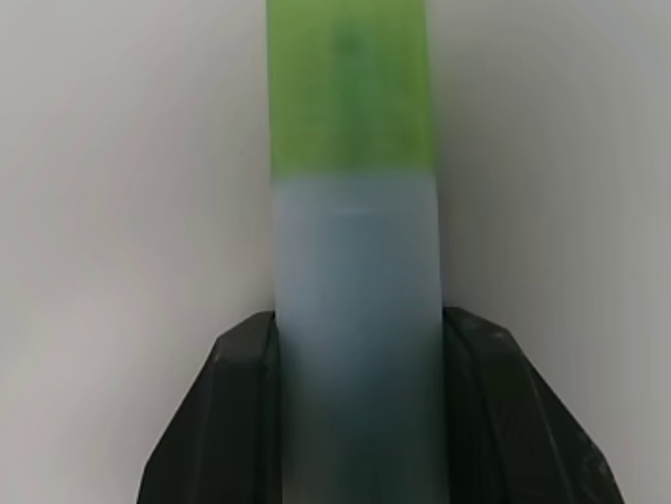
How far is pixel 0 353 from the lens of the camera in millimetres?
135

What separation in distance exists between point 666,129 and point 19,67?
114 millimetres

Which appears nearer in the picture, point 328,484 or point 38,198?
point 328,484

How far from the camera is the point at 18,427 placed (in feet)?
0.434

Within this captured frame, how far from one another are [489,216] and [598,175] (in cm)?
1.8

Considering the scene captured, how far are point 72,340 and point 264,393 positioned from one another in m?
0.056

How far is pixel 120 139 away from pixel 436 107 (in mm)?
57

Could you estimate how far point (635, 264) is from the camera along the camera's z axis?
0.384 feet

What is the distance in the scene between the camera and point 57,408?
5.17 inches

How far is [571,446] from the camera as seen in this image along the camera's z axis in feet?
0.274

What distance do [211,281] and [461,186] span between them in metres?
0.045

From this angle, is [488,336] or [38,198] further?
[38,198]

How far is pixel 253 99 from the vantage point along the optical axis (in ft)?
0.432

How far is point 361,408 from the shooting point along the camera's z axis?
0.337 ft

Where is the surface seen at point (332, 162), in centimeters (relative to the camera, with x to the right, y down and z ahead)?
(0.0, -1.2, 10.6)

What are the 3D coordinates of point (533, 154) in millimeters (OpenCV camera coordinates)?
(32, -15, 122)

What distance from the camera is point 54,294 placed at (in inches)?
5.29

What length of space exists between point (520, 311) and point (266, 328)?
0.135 ft

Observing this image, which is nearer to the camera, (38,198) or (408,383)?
(408,383)

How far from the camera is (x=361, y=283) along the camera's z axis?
0.344 feet

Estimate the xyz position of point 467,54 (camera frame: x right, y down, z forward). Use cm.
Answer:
(2.1, -3.2, 12.6)
